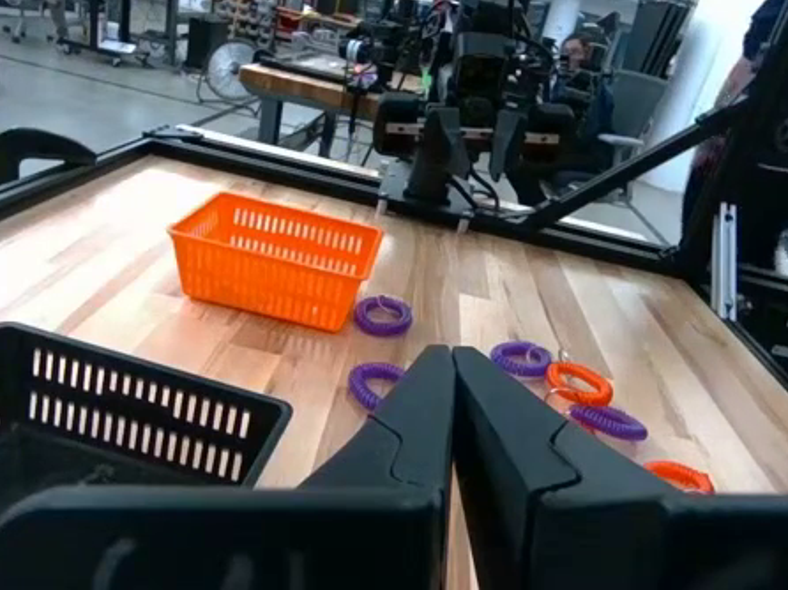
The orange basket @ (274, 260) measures 14.2 centimetres across.
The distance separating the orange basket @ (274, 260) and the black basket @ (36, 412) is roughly 17.7 centimetres.
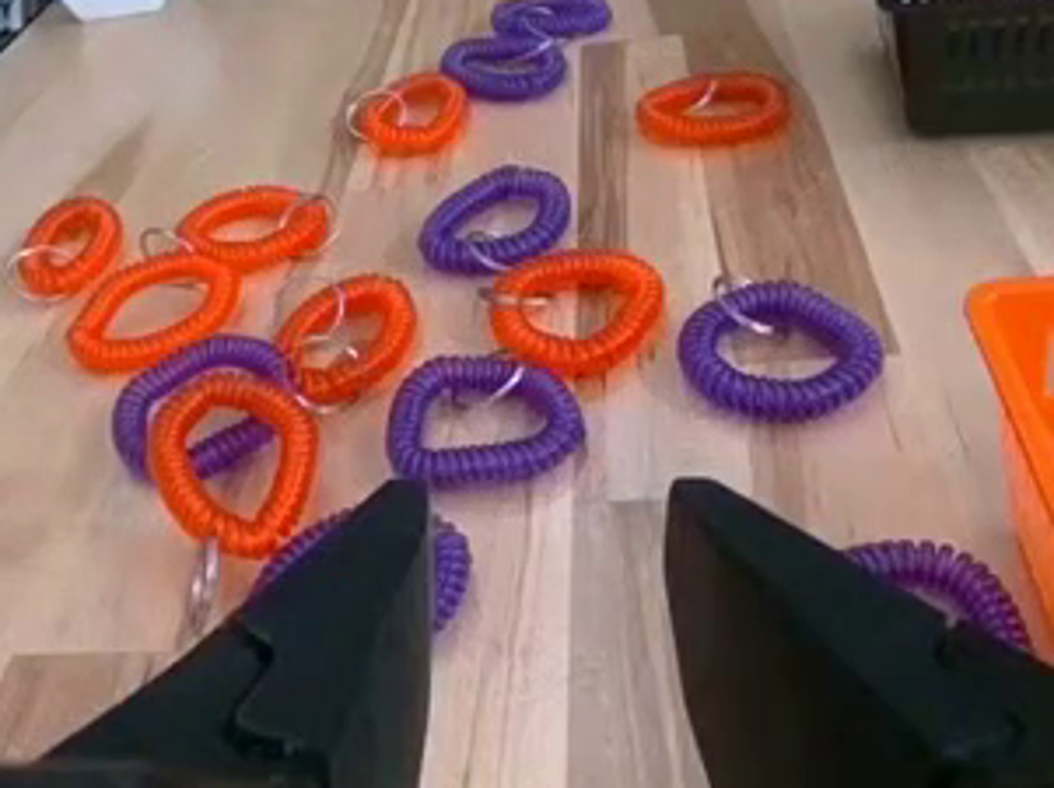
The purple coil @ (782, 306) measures 5.1 centimetres across.
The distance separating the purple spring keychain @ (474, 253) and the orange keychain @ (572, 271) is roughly 3.7 centimetres.
